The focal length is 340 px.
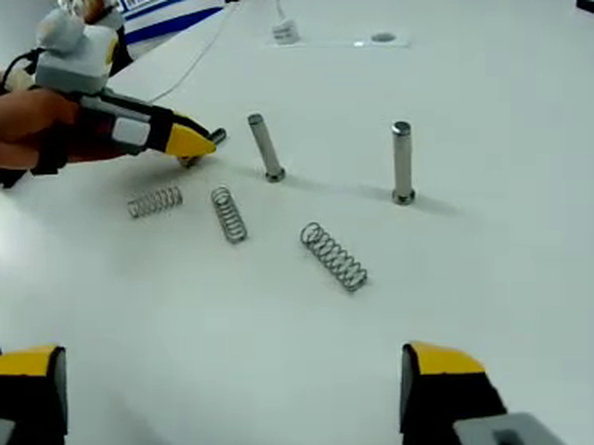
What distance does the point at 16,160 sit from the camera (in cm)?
21.5

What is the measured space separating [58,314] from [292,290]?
191 mm

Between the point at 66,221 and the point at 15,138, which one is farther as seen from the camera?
the point at 66,221

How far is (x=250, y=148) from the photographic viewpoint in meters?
0.315

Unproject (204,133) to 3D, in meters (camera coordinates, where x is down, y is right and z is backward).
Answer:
(-0.089, -0.092, -0.321)

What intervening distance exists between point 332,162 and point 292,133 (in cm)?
6.5

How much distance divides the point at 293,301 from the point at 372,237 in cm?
6.4

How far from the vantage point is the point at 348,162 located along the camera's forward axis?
0.267 m

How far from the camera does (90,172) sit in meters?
0.371

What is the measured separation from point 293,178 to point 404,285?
12.8cm

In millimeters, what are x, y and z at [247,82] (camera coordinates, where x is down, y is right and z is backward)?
(-194, -65, -435)

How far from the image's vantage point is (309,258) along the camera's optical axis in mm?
213

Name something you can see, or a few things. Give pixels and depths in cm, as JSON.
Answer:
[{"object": "springs", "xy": [333, 253], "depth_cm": 20.0}]

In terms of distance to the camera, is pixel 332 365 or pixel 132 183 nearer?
pixel 332 365

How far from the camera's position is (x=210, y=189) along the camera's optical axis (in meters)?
0.285

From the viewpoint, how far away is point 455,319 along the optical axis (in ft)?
0.531

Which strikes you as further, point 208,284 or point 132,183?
point 132,183

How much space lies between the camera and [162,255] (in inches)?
9.50
